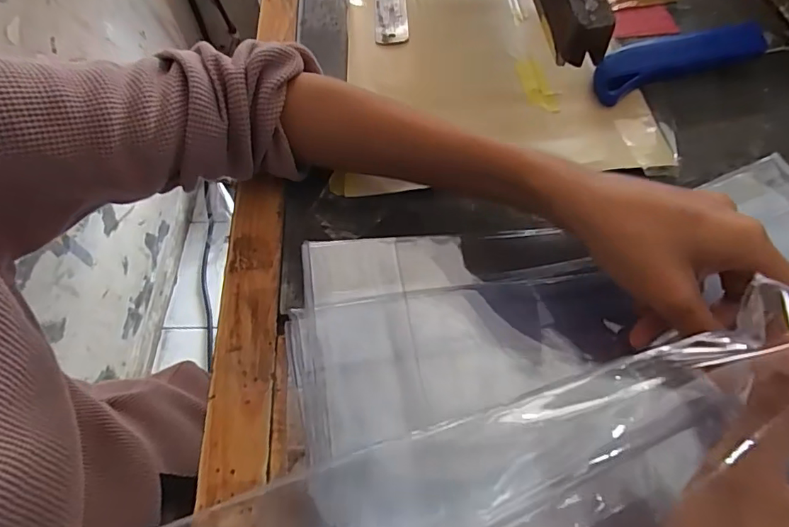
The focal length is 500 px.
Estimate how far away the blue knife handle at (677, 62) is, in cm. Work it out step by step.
Edge pixels: (592, 86), (762, 28)
True size ≈ 13.2 cm
Size in pixels = √((762 - 592)² + (86 - 28)²) = 180 px
Distance = focal length · true size / size in pixels = 500 · 13.2 / 180 = 36.7 cm
